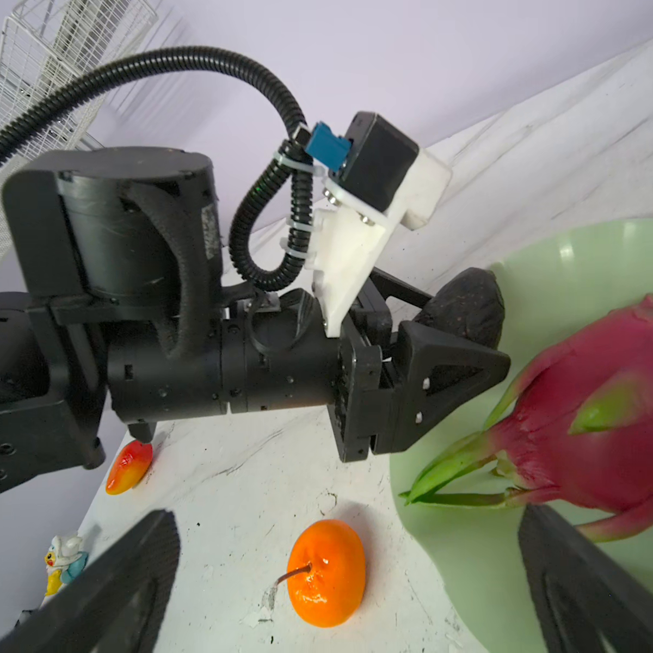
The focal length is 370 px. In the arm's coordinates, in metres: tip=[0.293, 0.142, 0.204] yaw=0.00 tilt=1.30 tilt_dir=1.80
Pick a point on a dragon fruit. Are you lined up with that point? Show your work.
Dragon fruit: at (639, 427)
Where the gripper would land if lowered straight down: (557, 605)
Error right in the picture ≈ 0.073 m
Error up in the picture ≈ 0.042 m
Picture right, in the arm's axes = (cos(yaw), sin(yaw)) = (cos(0.00), sin(0.00)) = (1.000, 0.000)
Picture up, in the arm's axes = (-sin(yaw), cos(yaw)) = (0.000, 1.000)
Move = error right × picture right + error up × picture up = 0.073 × (1.000, 0.000) + 0.042 × (0.000, 1.000) = (0.073, 0.042) m
New position = tip + move = (0.293, 0.142) + (0.073, 0.042) = (0.366, 0.184) m
Length of the move = √(0.073² + 0.042²) = 0.084 m
Lined up (within 0.02 m)? 0.084 ≥ 0.02, so no
